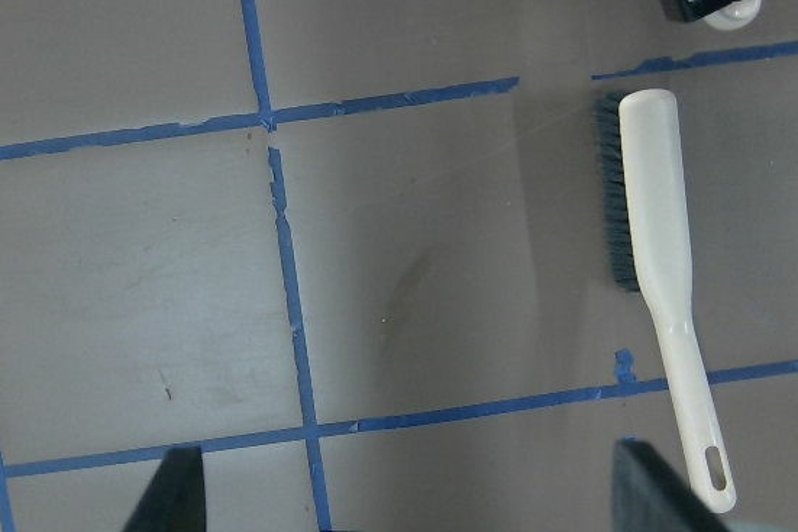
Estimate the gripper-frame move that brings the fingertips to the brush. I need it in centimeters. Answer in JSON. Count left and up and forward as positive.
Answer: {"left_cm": -17.4, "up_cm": 8.9, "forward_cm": 29.3}
